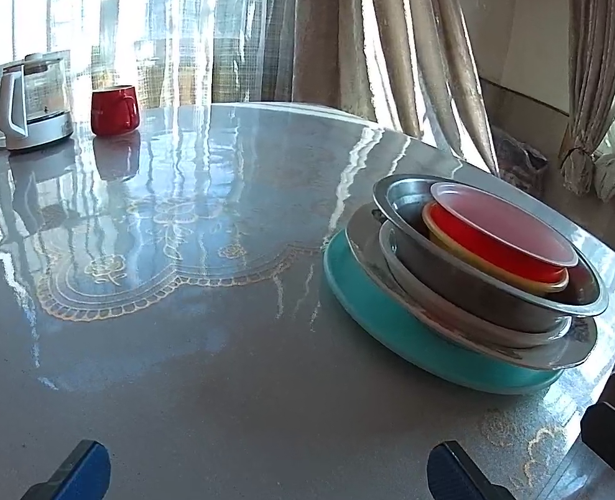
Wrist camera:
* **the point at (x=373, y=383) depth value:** 199 mm
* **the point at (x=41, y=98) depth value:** 526 mm
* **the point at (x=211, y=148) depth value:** 540 mm
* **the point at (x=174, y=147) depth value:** 537 mm
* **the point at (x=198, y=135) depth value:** 614 mm
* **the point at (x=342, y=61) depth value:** 1178 mm
